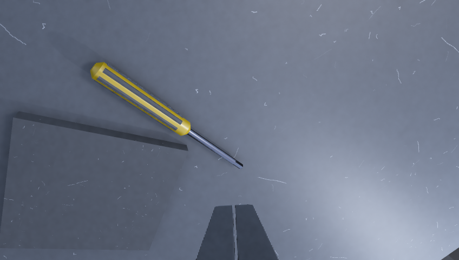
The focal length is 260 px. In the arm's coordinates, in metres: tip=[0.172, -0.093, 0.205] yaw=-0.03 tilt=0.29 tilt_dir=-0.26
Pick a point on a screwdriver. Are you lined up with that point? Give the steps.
Screwdriver: at (150, 105)
Going straight down, the gripper lands at: (181, 89)
Offset right in the picture ≈ -0.022 m
Offset up in the picture ≈ -0.004 m
Picture right, in the arm's axes = (cos(yaw), sin(yaw)) = (cos(-0.03), sin(-0.03)) = (1.000, -0.030)
Picture up, in the arm's axes = (-sin(yaw), cos(yaw)) = (0.030, 1.000)
Move = offset right · picture right + offset up · picture up = -0.022 · (1.000, -0.030) + (-0.004) · (0.030, 1.000) = (-0.022, -0.003) m
New position = tip + move = (0.172, -0.093) + (-0.022, -0.003) = (0.150, -0.096) m
Length of the move = √((-0.022)² + (-0.003)²) = 0.022 m
Lined up (within 0.02 m)? 0.022 ≥ 0.02, so no
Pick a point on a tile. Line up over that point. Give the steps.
Tile: at (85, 186)
Going straight down, the gripper lands at: (181, 89)
Offset right in the picture ≈ -0.077 m
Offset up in the picture ≈ -0.057 m
Picture right, in the arm's axes = (cos(yaw), sin(yaw)) = (cos(-0.03), sin(-0.03)) = (1.000, -0.030)
Picture up, in the arm's axes = (-sin(yaw), cos(yaw)) = (0.030, 1.000)
Move = offset right · picture right + offset up · picture up = -0.077 · (1.000, -0.030) + (-0.057) · (0.030, 1.000) = (-0.079, -0.055) m
New position = tip + move = (0.172, -0.093) + (-0.079, -0.055) = (0.093, -0.148) m
Length of the move = √((-0.079)² + (-0.055)²) = 0.096 m
Lined up before moving (within 0.02 m)? 0.096 ≥ 0.02, so no
